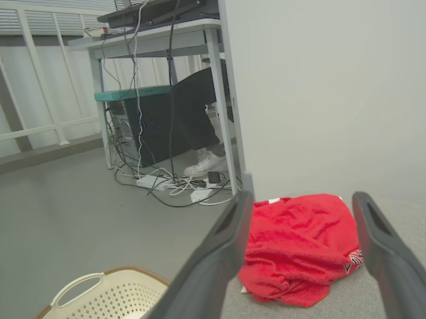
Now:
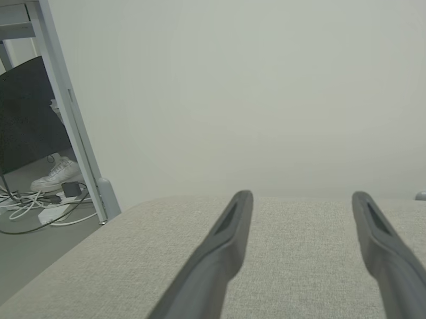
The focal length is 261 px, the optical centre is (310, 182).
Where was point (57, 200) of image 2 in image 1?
[203, 185]
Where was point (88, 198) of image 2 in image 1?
[228, 186]
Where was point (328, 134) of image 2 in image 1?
out of view
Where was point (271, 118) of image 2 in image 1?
[402, 129]
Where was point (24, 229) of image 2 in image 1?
[180, 204]
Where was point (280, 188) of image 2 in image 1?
[400, 197]
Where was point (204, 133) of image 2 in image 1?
[336, 139]
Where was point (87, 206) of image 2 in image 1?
[225, 192]
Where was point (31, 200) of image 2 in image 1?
[185, 182]
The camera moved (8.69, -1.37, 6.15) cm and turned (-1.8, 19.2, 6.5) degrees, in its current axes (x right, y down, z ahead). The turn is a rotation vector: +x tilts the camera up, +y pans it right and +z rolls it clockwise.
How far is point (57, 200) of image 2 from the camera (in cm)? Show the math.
In image 1: (203, 185)
Lens distortion: too large to triangulate
Depth by eye ≈ 109.8 cm
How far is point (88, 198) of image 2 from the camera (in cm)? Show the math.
In image 1: (228, 186)
Lens distortion: too large to triangulate
Depth by eye ≈ 112.7 cm
